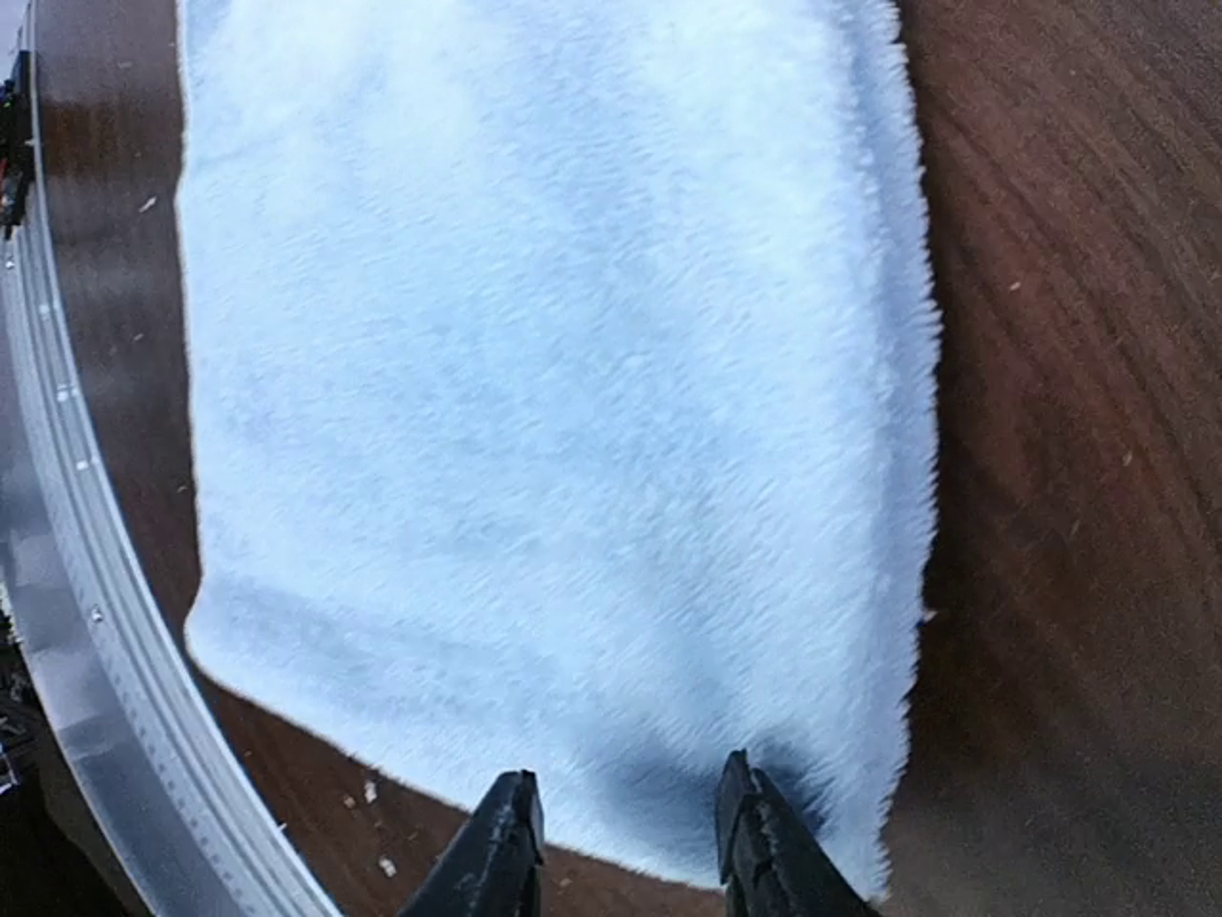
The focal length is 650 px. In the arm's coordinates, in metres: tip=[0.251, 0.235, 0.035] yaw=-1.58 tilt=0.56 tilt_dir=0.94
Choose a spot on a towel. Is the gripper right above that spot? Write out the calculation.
Towel: at (562, 319)
Going straight down, the gripper lands at: (647, 783)
Offset right in the image ≈ -0.014 m
Offset up in the image ≈ 0.075 m
Image right, in the arm's axes = (cos(yaw), sin(yaw)) = (cos(-1.58), sin(-1.58)) = (-0.009, -1.000)
Image up, in the arm's axes = (-sin(yaw), cos(yaw)) = (1.000, -0.009)
Move = offset right × image right + offset up × image up = -0.014 × (-0.009, -1.000) + 0.075 × (1.000, -0.009) = (0.075, 0.013) m
Goal = tip + move = (0.251, 0.235) + (0.075, 0.013) = (0.326, 0.248) m
Distance to move = √(0.075² + 0.013²) = 0.076 m
Lined up (within 0.02 m)? 0.076 ≥ 0.02, so no
